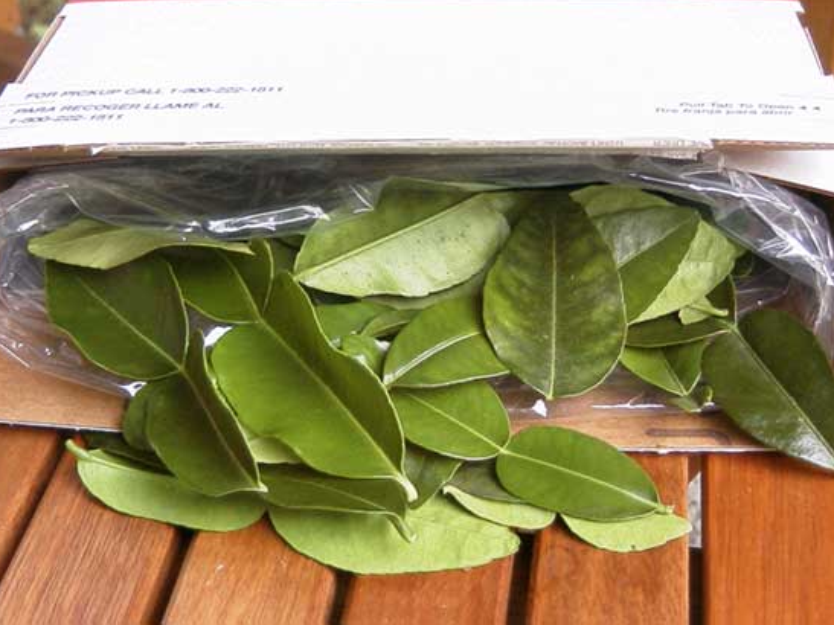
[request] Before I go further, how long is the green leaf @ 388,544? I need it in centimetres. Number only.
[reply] 9
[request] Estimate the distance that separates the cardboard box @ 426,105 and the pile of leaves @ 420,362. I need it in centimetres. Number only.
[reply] 9
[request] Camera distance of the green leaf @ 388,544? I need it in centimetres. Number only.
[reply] 75
